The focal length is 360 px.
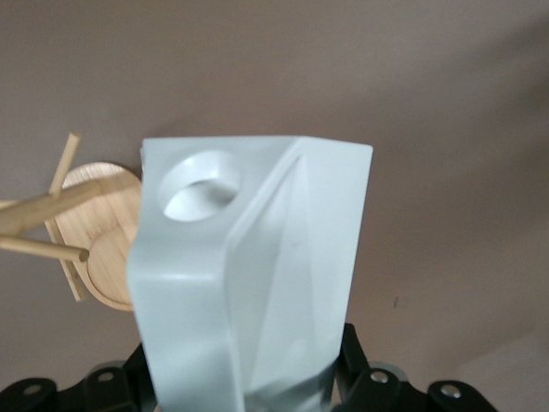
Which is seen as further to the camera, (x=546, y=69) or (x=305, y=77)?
(x=546, y=69)

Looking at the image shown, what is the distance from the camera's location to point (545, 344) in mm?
658

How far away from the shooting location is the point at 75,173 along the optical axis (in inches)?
18.81

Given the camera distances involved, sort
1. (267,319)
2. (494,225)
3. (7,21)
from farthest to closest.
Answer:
1. (494,225)
2. (7,21)
3. (267,319)

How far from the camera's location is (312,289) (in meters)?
0.141

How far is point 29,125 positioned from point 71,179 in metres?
0.085

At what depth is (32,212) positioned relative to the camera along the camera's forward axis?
0.311 metres

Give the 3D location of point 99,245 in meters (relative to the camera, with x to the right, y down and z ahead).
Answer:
(-0.243, 0.056, 0.499)

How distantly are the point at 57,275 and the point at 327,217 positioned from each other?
1.665 feet

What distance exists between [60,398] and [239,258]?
0.069 metres

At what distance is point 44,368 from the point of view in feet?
1.740

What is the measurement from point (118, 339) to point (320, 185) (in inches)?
20.72

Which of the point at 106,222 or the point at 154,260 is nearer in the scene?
the point at 154,260

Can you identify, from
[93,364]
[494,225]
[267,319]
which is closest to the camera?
[267,319]

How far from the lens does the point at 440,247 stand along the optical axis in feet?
1.930

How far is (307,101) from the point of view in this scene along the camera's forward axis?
0.515m

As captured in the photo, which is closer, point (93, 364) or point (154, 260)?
point (154, 260)

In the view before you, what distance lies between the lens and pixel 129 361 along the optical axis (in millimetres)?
122

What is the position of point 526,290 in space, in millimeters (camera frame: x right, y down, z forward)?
(448, 150, 629)

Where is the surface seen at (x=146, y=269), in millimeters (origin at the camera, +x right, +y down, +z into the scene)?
(-31, 15, 87)

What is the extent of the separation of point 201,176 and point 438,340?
2.119 ft

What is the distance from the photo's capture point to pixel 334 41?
505 millimetres

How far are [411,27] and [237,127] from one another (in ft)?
0.942
